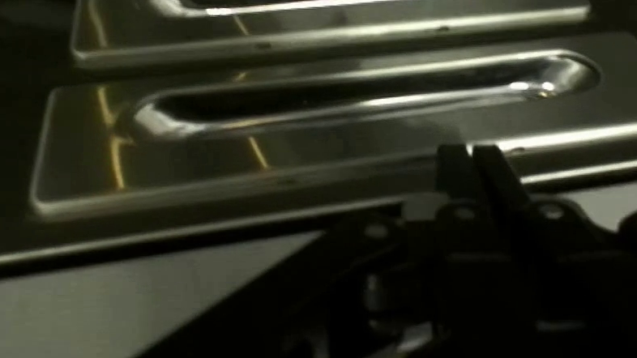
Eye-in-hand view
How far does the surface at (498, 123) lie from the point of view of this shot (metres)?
I'd estimate 0.172 metres.

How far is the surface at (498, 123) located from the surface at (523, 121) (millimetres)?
Around 8 millimetres.

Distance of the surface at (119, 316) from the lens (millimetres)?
About 146 millimetres.

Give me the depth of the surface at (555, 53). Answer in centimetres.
It's roughly 19.6 centimetres from the lens.

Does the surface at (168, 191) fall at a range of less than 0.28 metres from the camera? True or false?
true

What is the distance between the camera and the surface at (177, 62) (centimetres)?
The surface at (177, 62) sits about 20.2 centimetres away.

